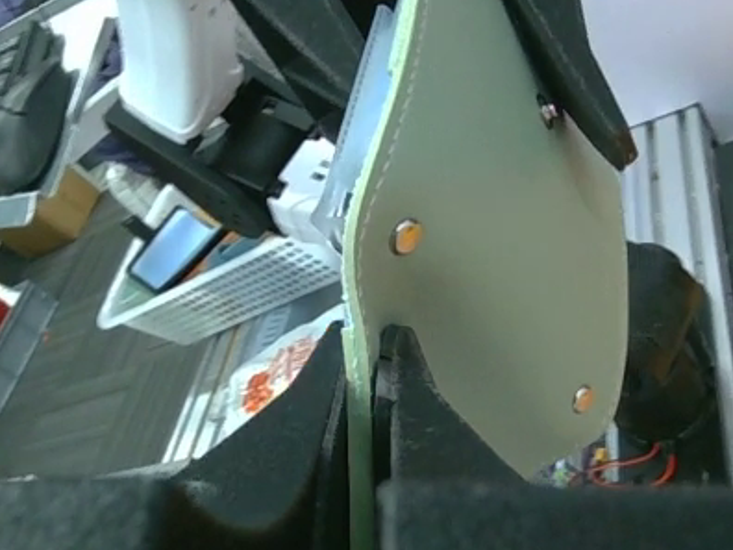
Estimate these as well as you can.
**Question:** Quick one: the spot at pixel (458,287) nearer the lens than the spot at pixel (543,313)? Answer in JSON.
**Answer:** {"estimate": true}

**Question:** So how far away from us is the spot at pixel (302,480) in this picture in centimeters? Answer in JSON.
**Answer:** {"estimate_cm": 7.8}

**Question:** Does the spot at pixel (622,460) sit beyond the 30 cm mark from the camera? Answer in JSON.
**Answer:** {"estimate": true}

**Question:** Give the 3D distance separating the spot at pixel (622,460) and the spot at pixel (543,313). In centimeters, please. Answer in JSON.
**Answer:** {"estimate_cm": 38.5}

